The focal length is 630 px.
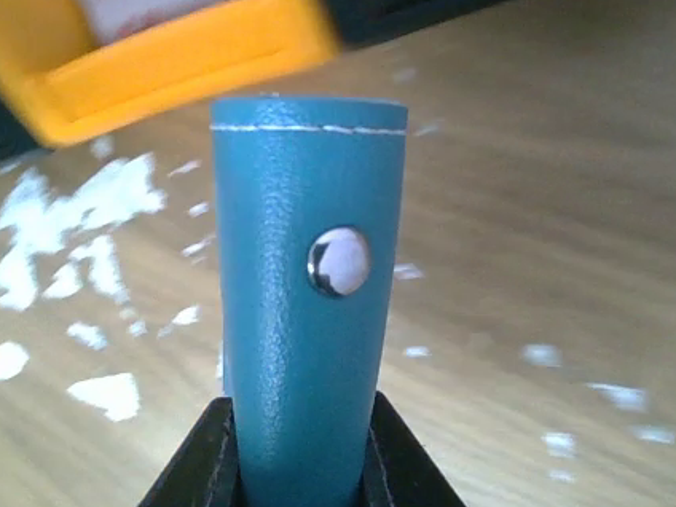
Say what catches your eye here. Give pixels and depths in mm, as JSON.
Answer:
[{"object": "snap stud", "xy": [338, 262], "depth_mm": 60}, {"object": "card holder", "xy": [308, 310], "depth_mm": 61}]

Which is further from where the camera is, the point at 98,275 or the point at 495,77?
the point at 98,275

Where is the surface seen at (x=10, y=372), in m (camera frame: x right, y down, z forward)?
(-0.148, 0.054, 0.275)

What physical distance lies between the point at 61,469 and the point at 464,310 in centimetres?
18.3

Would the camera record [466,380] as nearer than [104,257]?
Yes

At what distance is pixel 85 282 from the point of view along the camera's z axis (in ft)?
0.857

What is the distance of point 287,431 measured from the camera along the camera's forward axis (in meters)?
0.065

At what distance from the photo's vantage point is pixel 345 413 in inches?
2.59

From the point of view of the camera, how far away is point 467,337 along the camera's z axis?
0.204 m

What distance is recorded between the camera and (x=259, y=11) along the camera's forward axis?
0.609ft

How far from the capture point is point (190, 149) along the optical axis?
245 mm

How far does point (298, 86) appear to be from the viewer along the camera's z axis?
0.750 ft

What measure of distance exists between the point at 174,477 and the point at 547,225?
0.517 ft

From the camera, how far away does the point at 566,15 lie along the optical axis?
19.6 centimetres

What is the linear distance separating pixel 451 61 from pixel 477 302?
8.0 centimetres

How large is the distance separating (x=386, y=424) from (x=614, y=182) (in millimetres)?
144

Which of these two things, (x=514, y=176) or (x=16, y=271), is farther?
(x=16, y=271)

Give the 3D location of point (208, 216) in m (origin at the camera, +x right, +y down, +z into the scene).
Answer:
(-0.051, -0.015, 0.240)
